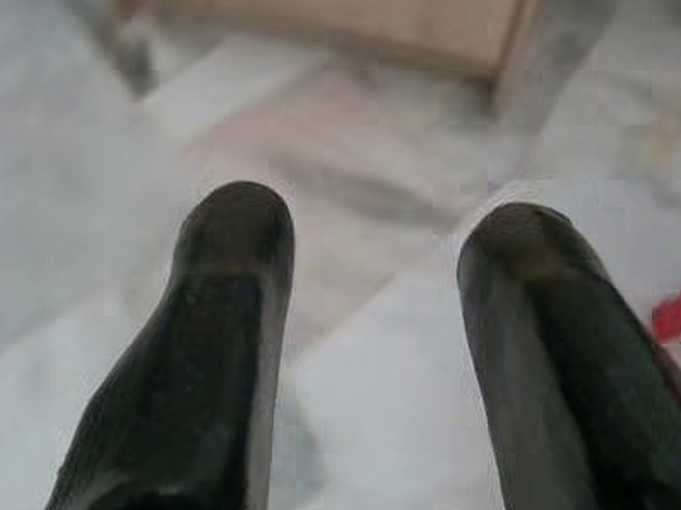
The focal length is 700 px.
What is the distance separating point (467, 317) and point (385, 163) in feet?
2.541

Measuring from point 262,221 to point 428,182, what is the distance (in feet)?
2.554

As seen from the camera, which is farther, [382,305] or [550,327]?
[382,305]

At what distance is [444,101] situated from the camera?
3.006ft

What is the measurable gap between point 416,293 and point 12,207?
498mm

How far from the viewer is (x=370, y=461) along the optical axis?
697mm

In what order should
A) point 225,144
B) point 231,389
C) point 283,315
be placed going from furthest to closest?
point 225,144, point 283,315, point 231,389

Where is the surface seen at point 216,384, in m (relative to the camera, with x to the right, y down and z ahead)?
(-0.011, 0.011, 0.063)

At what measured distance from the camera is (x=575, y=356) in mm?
69

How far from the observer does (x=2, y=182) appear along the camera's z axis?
85.2 cm

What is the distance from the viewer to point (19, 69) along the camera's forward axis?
930 millimetres

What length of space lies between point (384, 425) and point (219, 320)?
2.194 feet

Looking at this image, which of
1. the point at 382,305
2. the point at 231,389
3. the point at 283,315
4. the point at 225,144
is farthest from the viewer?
the point at 225,144

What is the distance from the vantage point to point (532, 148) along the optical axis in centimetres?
88.5

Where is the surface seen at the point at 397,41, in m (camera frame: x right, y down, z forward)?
(0.070, -0.265, 0.849)

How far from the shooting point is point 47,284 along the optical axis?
2.614ft

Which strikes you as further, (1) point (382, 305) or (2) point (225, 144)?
(2) point (225, 144)

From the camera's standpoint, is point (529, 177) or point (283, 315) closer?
point (283, 315)

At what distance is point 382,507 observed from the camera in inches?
26.63

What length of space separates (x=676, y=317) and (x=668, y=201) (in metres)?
0.169

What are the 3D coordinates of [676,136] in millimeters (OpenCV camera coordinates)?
(434, -154, 894)

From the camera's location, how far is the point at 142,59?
942 mm

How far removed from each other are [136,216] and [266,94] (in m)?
0.238
